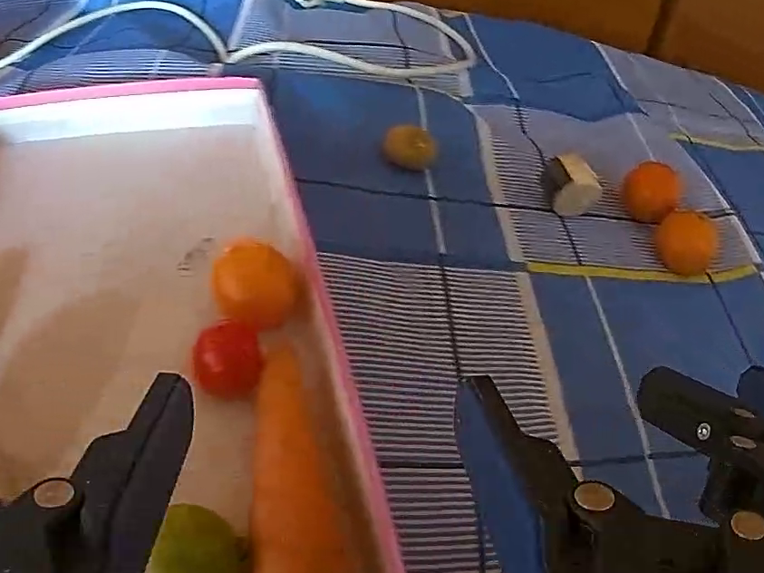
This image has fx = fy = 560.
Q1. If you convert top-origin pixel y to y-up coordinates using y' = height - y, which has the smaller y', the carrot or the red tomato near (227, 359)?
A1. the carrot

Q2. If the picture stays fixed, which way must the frame move to put the red tomato near (227, 359) in the centre, right or left?
A2. left

Q3. If objects were handed over in order from the top of the image to the bottom, which of the green fruit near (196, 558) or the red tomato near (227, 359) would be handed over last?
A3. the green fruit

Q4. Suppose the green fruit near (196, 558) gets nudged to the left in the picture; would it end up more centred?
A4. no

